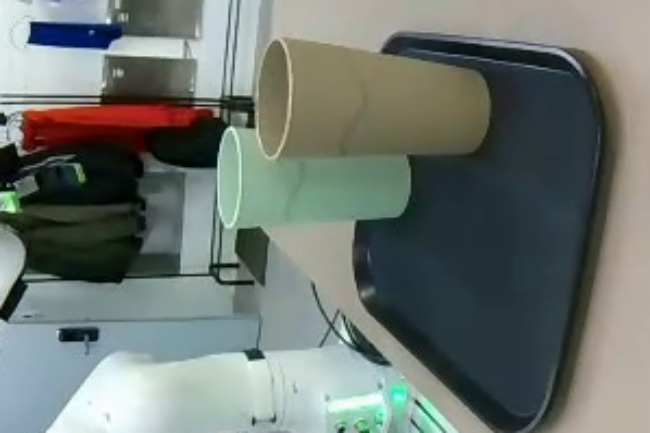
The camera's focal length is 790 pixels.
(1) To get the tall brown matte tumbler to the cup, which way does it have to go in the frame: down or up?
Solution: Down.
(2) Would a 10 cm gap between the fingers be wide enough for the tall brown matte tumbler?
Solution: Yep.
